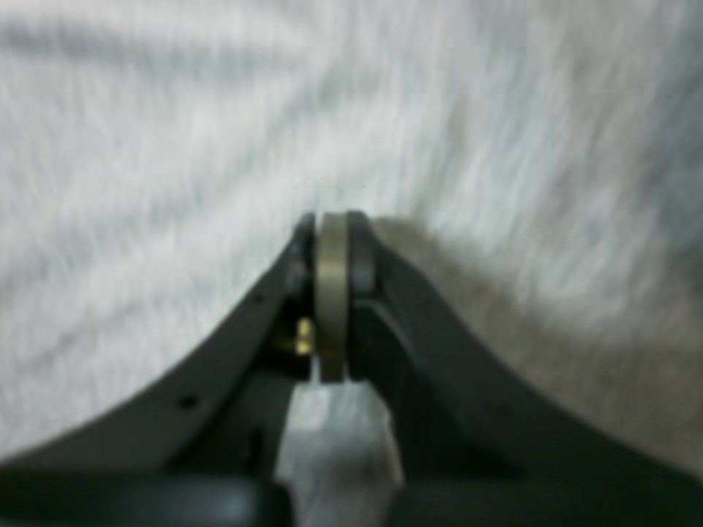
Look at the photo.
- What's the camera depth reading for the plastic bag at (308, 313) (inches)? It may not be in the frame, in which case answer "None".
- None
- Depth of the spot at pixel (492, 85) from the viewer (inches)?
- around 5.0 inches
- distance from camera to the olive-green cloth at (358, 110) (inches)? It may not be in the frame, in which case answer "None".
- None
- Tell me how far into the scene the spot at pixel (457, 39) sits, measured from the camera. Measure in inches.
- around 5.1 inches
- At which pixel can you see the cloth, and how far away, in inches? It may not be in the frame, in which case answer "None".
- (90, 147), 6.4 inches
